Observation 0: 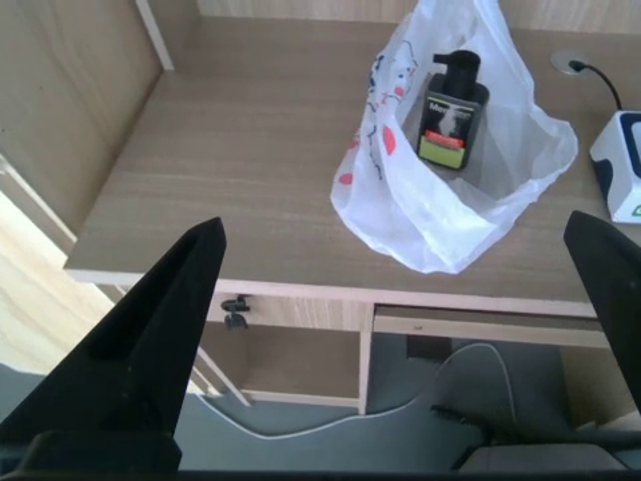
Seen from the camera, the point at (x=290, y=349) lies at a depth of 101.0 centimeters.
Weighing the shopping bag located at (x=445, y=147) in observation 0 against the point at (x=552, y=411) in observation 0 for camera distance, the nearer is the shopping bag located at (x=445, y=147) in observation 0.
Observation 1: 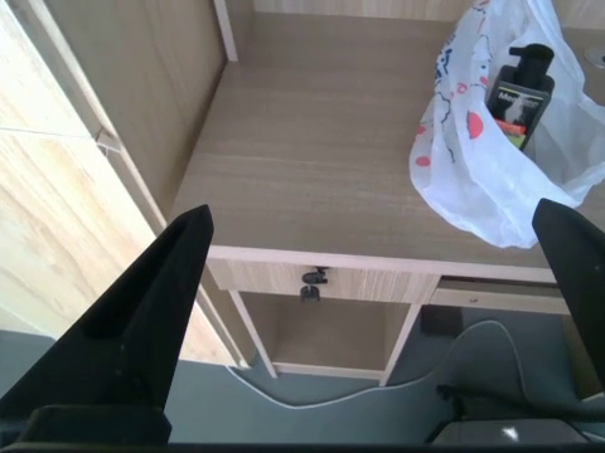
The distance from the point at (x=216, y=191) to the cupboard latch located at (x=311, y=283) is 15.5 centimeters.
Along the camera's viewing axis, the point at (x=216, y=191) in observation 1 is 49.4 centimeters out.
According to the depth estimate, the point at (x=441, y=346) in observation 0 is 111.4 centimeters from the camera.
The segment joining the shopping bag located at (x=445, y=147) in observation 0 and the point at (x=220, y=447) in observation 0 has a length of 86.5 centimeters.
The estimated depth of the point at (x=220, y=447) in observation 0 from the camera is 101.8 centimeters.
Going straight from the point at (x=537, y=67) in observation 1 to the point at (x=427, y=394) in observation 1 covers 83.4 centimeters.
